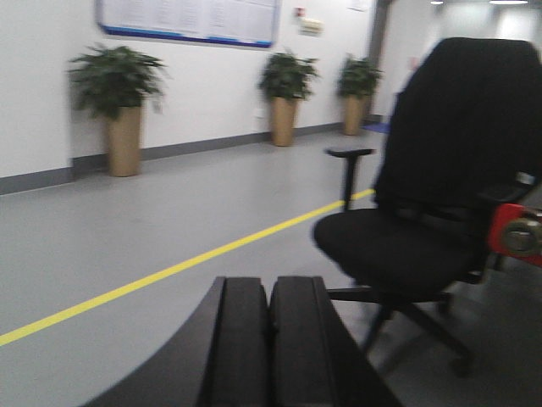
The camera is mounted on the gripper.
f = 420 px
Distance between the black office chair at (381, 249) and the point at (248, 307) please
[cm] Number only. 135
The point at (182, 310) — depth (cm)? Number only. 161
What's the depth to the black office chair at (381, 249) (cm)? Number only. 138
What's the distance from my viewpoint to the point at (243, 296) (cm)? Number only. 11
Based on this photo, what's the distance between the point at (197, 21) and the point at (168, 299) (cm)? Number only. 260
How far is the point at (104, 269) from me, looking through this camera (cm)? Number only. 186
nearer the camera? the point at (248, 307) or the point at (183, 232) point at (248, 307)
